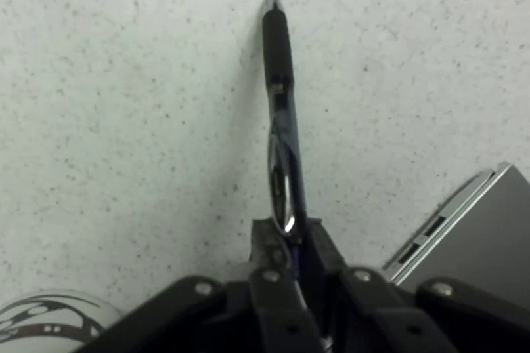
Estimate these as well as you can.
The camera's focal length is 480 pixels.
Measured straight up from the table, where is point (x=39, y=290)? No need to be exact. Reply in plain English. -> Point (x=39, y=290) is 0.00 m above the table.
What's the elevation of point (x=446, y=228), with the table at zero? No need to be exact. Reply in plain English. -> Relative to the table, the height of point (x=446, y=228) is 0.02 m.
